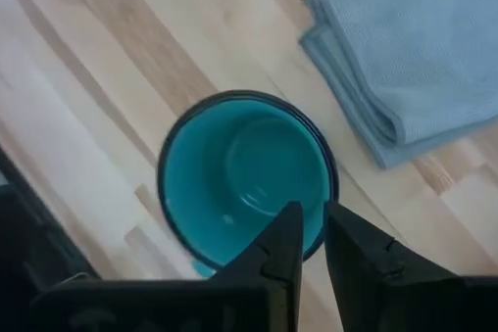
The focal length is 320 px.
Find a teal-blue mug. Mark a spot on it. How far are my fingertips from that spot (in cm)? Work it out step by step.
Where the fingertips would meet: at (312, 212), depth ≈ 10.9 cm
Teal-blue mug: at (246, 161), depth ≈ 26.6 cm
Forward = object depth - fingertip depth = 26.6 - 10.9 = 15.7 cm
Right of the fingertips ≈ -3.9 cm
Down from the fingertips ≈ -1.6 cm
Straight-line distance = √(forward² + right² + down²) = √(15.7² + (-3.9)² + (-1.6)²) = 16.3 cm
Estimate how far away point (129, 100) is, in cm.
30.7
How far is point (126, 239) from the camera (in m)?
0.33
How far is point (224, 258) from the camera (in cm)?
20.1
